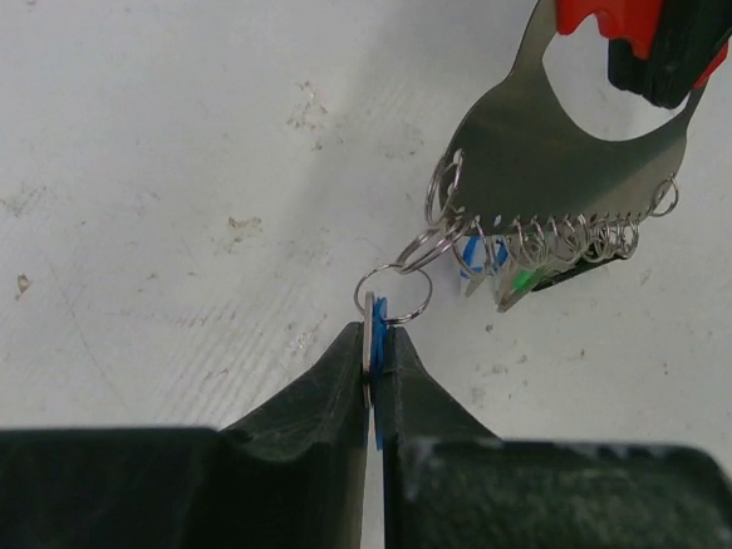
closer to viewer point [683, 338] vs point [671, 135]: point [671, 135]
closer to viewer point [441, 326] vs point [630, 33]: point [630, 33]
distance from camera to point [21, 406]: 234 mm
